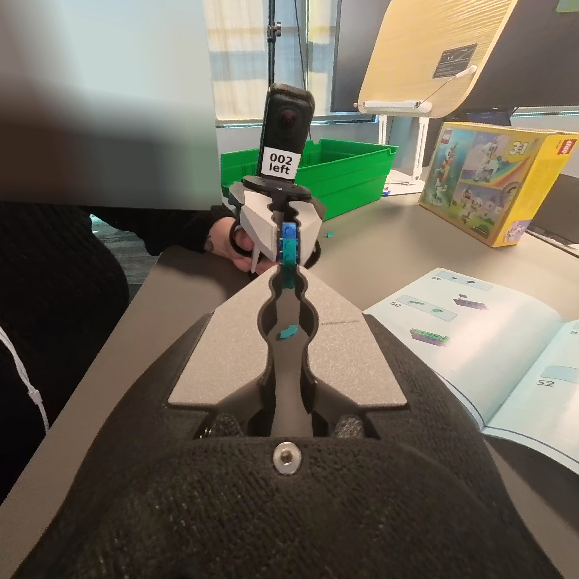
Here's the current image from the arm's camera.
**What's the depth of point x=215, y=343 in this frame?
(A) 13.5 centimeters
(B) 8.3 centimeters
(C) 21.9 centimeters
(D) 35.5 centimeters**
B

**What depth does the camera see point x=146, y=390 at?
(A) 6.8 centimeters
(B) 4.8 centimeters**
A

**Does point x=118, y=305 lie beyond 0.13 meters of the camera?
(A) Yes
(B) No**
A

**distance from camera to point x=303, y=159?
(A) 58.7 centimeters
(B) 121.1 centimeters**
A

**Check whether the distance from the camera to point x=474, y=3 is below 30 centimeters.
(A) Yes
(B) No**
B

